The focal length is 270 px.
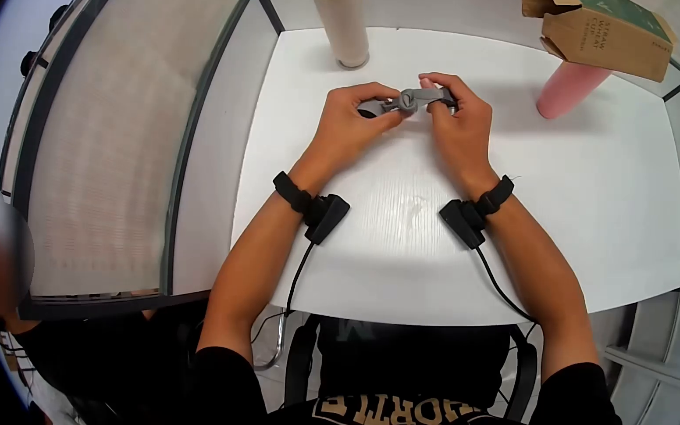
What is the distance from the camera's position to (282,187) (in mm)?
337

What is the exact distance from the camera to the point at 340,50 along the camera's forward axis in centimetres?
34.3

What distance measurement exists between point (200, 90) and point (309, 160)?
0.566ft

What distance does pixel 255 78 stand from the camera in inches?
16.68

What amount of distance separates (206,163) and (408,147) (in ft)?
1.041

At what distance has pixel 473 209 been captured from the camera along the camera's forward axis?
30.1 centimetres

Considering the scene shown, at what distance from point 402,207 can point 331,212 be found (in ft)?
0.317

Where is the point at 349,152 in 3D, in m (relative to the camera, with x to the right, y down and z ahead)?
(0.011, -0.072, 0.321)

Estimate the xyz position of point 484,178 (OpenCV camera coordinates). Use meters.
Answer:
(0.172, -0.038, 0.288)

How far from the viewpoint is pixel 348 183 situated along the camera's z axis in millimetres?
375

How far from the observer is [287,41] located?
41.8 centimetres

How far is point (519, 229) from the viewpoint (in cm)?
26.7

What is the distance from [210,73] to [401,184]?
304 millimetres

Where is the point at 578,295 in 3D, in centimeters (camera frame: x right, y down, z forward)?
(29.9, 12.0, 23.4)

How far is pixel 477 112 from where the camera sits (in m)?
0.263

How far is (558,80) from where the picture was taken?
23.8 cm
